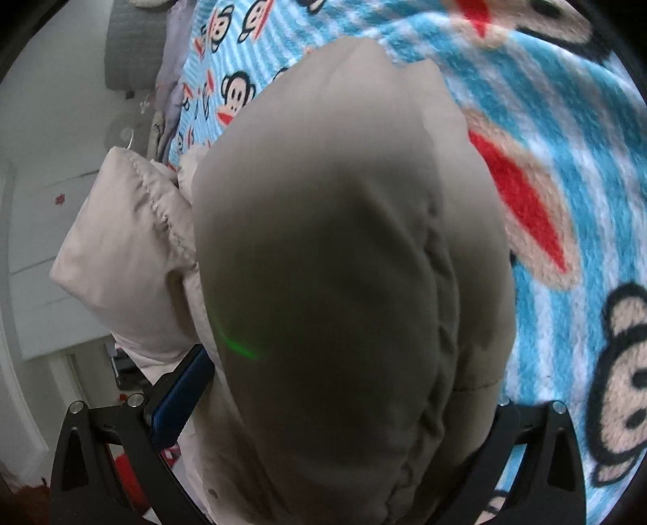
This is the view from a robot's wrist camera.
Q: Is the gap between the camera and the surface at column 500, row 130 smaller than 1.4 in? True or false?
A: False
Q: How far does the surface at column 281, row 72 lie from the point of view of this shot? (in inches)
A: 6.4
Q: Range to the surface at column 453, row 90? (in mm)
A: 76
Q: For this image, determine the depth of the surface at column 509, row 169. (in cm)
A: 7.4
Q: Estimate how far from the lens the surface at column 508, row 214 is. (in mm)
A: 81
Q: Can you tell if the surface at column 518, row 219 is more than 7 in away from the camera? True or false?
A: False
